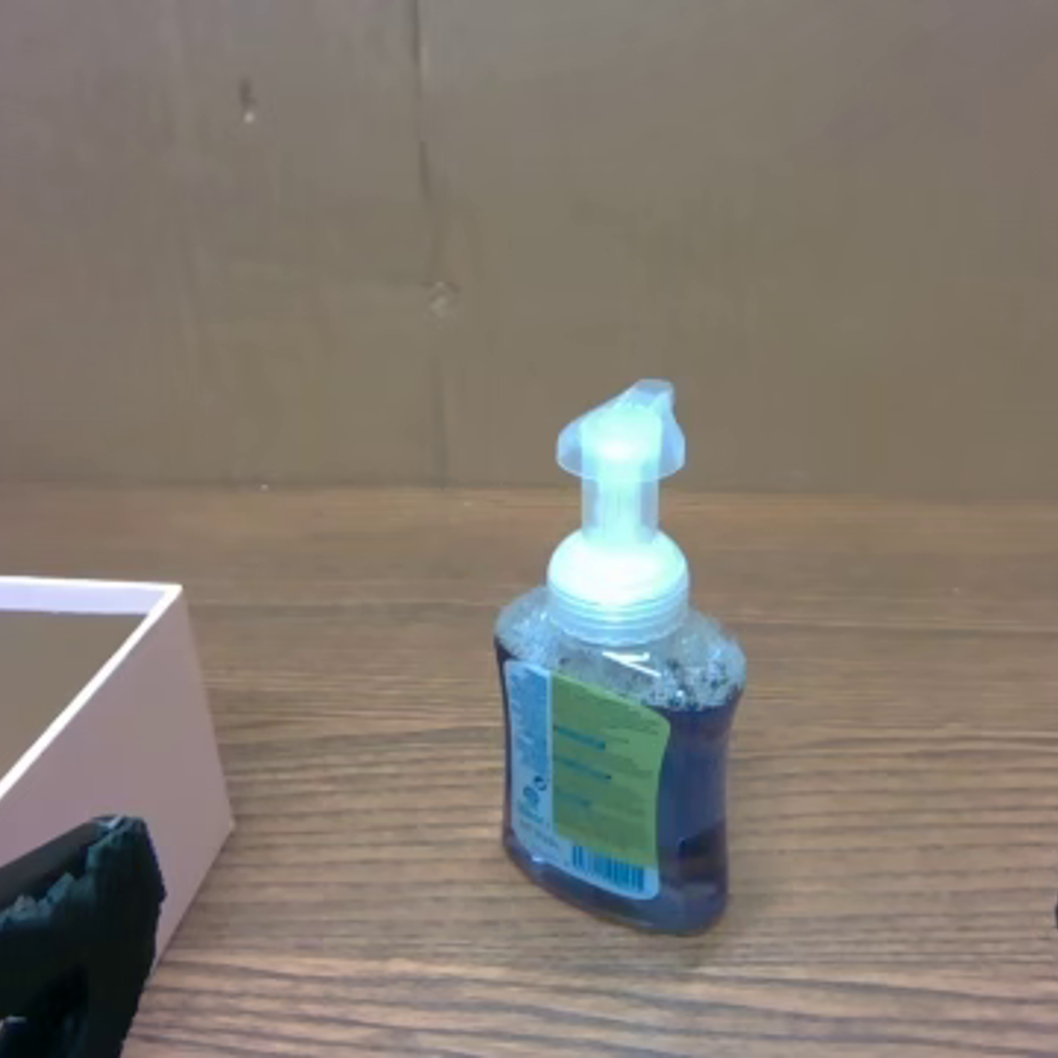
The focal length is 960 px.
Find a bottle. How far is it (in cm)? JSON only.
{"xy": [621, 665], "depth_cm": 27.6}
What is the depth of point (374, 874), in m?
0.334
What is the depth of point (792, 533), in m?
0.578
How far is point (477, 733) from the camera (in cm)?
40.6
